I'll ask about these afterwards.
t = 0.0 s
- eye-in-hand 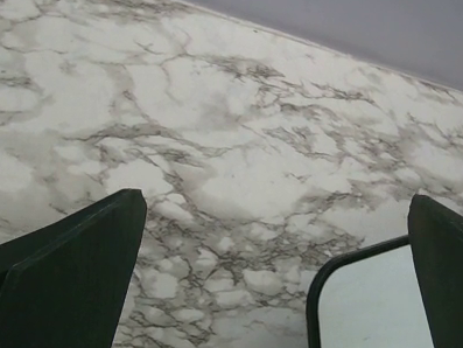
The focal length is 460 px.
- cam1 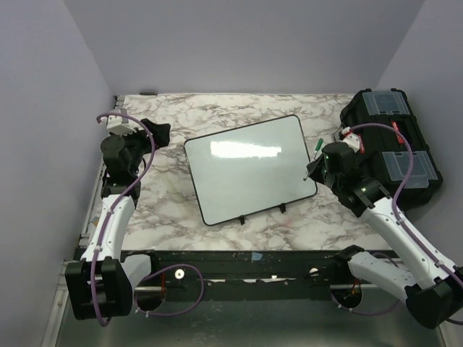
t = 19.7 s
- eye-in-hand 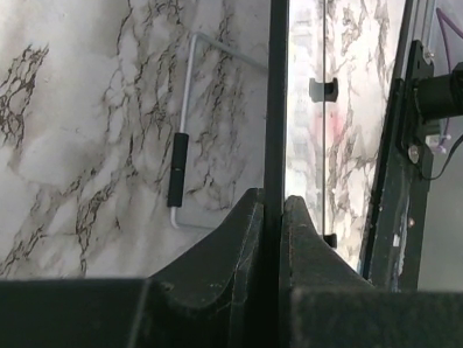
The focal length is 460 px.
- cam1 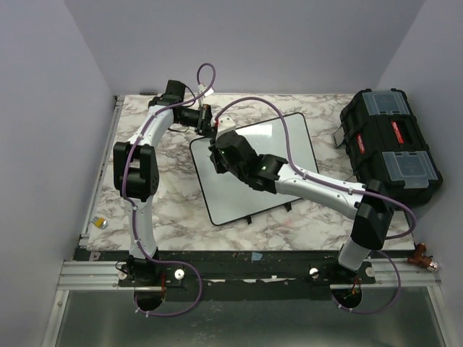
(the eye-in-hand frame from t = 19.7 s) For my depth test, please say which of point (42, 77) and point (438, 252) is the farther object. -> Point (438, 252)
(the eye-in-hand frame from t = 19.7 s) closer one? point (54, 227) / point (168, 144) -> Point (54, 227)
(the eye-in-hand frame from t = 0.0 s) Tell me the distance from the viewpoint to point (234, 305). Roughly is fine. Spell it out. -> Sixteen inches
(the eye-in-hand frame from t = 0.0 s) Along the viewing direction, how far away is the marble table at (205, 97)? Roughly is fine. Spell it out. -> Twenty inches
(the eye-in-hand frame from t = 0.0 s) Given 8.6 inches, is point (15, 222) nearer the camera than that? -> No
